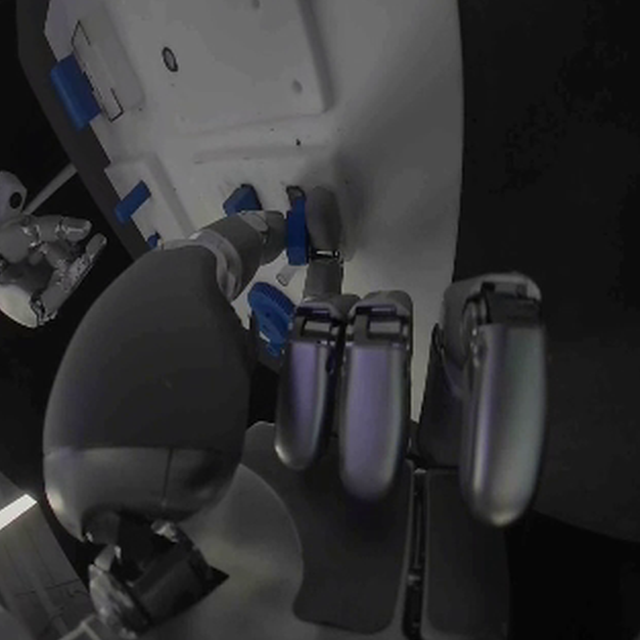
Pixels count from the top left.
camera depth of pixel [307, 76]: 87 mm
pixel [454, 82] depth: 73 mm
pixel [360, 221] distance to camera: 138 mm
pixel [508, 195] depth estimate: 96 mm
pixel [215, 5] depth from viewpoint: 77 mm
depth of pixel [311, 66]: 84 mm
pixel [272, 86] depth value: 97 mm
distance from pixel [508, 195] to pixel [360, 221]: 71 mm
